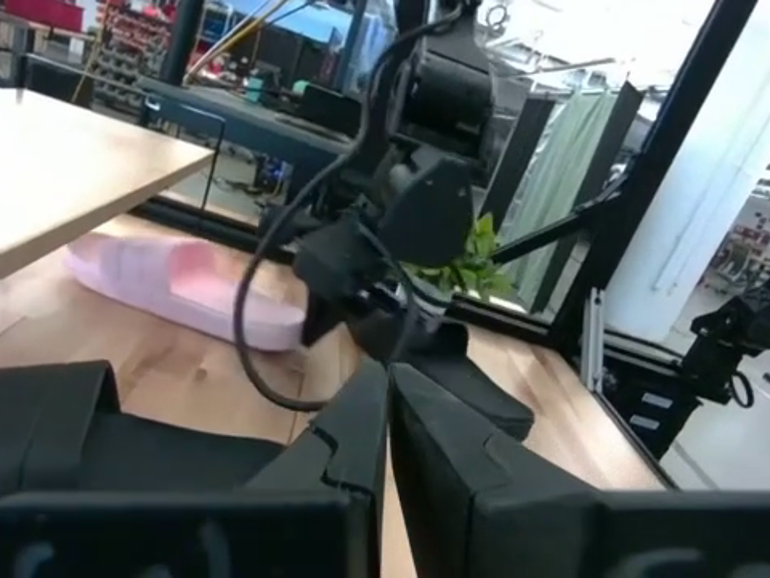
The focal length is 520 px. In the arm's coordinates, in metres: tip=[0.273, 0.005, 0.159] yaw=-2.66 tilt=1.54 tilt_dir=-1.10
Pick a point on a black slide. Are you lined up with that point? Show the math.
Black slide: at (44, 435)
Where the gripper would land if lowered vertically: (328, 523)
Offset right in the picture ≈ -0.115 m
Offset up in the picture ≈ 0.113 m
Picture right, in the arm's axes = (cos(yaw), sin(yaw)) = (cos(-2.66), sin(-2.66)) = (-0.886, -0.463)
Picture up, in the arm's axes = (-sin(yaw), cos(yaw)) = (0.463, -0.886)
Move = offset right × picture right + offset up × picture up = -0.115 × (-0.886, -0.463) + 0.113 × (0.463, -0.886) = (0.154, -0.047) m
New position = tip + move = (0.273, 0.005) + (0.154, -0.047) = (0.427, -0.042) m
Length of the move = √(0.154² + (-0.047)²) = 0.161 m
Lined up (within 0.02 m)? 0.161 ≥ 0.02, so no
